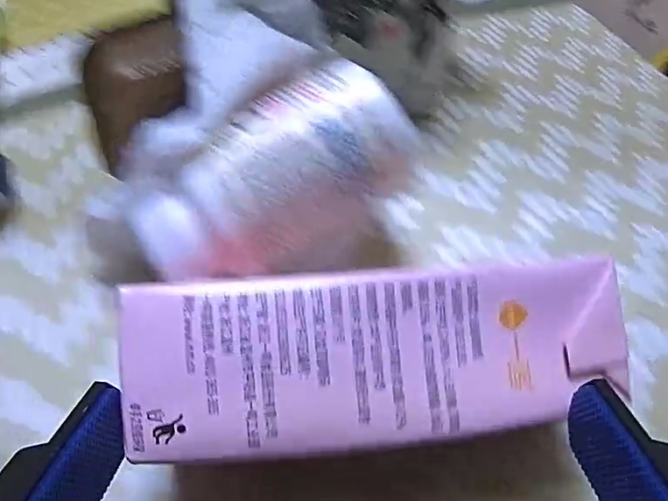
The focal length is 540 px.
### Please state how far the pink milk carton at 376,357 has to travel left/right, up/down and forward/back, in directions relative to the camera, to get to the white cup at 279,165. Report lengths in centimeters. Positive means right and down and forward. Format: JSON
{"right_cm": -2.4, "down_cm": -4.6, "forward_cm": 3.7}

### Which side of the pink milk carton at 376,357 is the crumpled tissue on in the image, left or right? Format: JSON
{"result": "left"}

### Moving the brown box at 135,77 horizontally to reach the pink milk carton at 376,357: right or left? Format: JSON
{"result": "right"}

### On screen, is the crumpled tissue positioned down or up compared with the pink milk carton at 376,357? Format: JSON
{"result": "up"}

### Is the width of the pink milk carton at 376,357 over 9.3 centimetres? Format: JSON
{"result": false}

